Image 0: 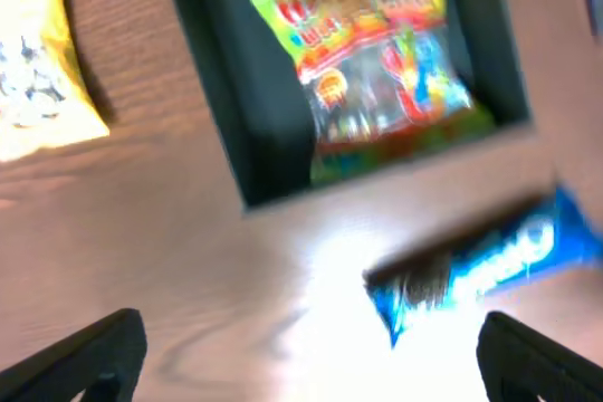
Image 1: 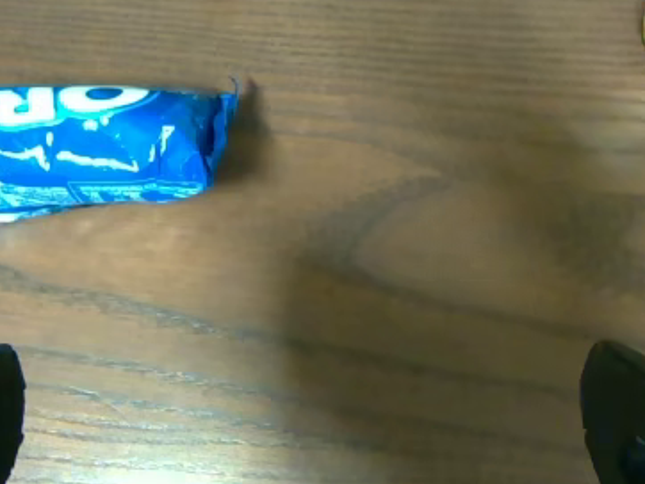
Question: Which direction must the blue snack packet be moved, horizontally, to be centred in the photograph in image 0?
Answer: Left.

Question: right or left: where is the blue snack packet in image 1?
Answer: Left.

